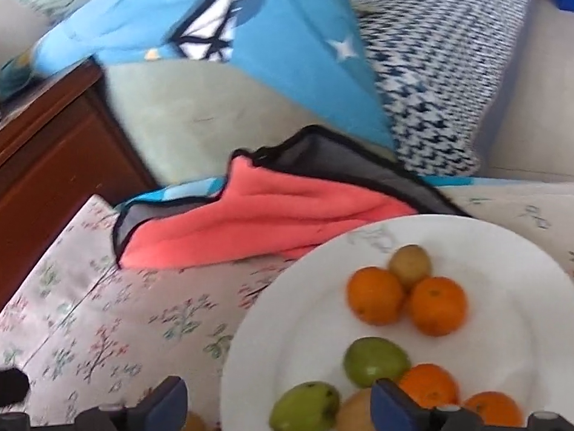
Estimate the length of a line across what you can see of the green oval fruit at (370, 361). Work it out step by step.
True span ≈ 3.2 cm
Edge pixels: (344, 367), (406, 353)
Span in pixels = √((406 − 344)² + (367 − 353)²) = 64 px
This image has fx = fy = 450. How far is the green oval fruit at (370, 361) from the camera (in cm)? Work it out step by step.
Distance from the camera = focal length × true span ÷ span in pixels = 450 × 3.2 ÷ 64 = 22.5 cm
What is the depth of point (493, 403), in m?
0.170
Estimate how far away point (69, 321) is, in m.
0.407
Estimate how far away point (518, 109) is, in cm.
88.7
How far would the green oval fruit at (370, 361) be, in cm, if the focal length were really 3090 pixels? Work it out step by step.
Distance from the camera = focal length × true span ÷ span in pixels = 3090 × 3.2 ÷ 64 = 154.5 cm
